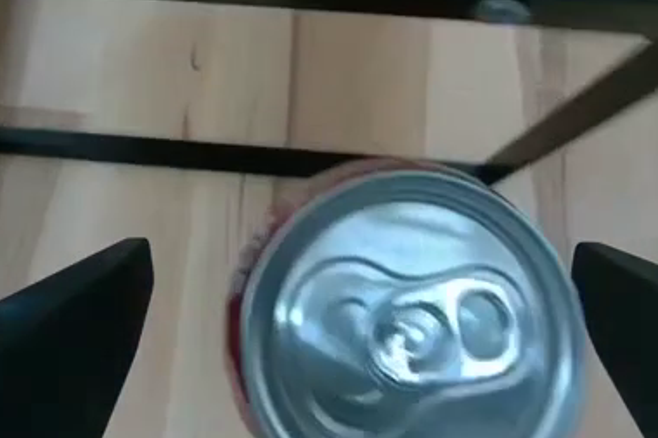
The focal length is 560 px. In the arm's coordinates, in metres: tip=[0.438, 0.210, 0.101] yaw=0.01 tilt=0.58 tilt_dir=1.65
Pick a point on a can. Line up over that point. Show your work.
Can: at (406, 328)
Spot straight below the gripper: (365, 265)
Offset right in the picture ≈ 0.005 m
Offset up in the picture ≈ -0.011 m
Picture right, in the arm's axes = (cos(yaw), sin(yaw)) = (cos(0.01), sin(0.01)) = (1.000, 0.010)
Picture up, in the arm's axes = (-sin(yaw), cos(yaw)) = (-0.010, 1.000)
Move = offset right · picture right + offset up · picture up = 0.005 · (1.000, 0.010) + (-0.011) · (-0.010, 1.000) = (0.005, -0.011) m
Target = tip + move = (0.438, 0.210) + (0.005, -0.011) = (0.443, 0.199) m
Length of the move = √(0.005² + (-0.011)²) = 0.012 m
Lined up already (within 0.02 m)? 0.012 < 0.02, so yes
